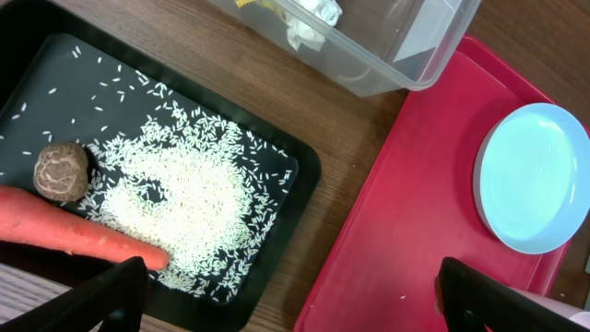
- Which vertical line of a 3x3 composition grid lies closer to the light blue plate at <531, 174>: right or left?
- Right
- To push the carrot out of the shot without it ever being centred, should the camera turn left or right?
- Right
- For someone facing the lens head-on, which arm, right or left, could reach the carrot without crossing their body?
- Right
- If the photo were mistakenly rotated 180 degrees and then flipped top-to-bottom, which side of centre would the light blue plate at <531, 174> be on, right or left?
- Left
